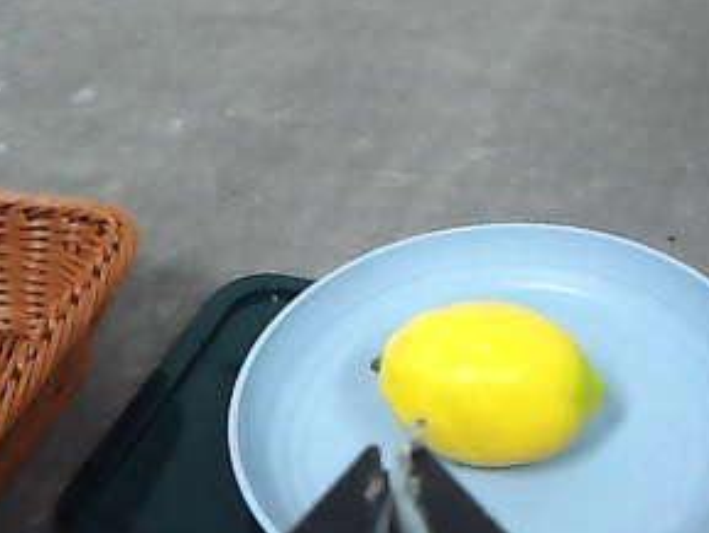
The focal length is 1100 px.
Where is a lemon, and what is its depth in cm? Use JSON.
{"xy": [489, 381], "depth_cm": 36.8}
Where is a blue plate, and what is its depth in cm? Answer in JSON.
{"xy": [675, 462], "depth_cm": 38.6}
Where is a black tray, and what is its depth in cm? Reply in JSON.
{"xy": [153, 509], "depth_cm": 40.0}
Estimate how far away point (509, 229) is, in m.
0.470
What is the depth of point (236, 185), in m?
0.583
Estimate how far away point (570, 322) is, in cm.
44.6
